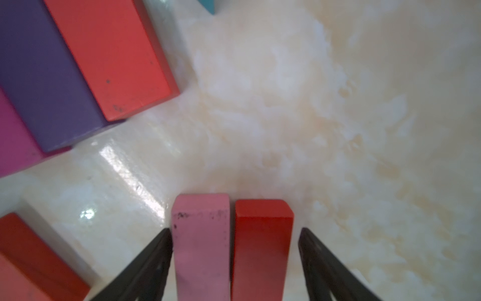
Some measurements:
<question>The distance from the gripper fingertips to the red brick at x=263, y=248 is what (millimetres)?</question>
<answer>16 mm</answer>
<question>What's the fingertip-to-target distance if the target is the pink brick at x=201, y=248 (millimetres)?</question>
<answer>21 mm</answer>
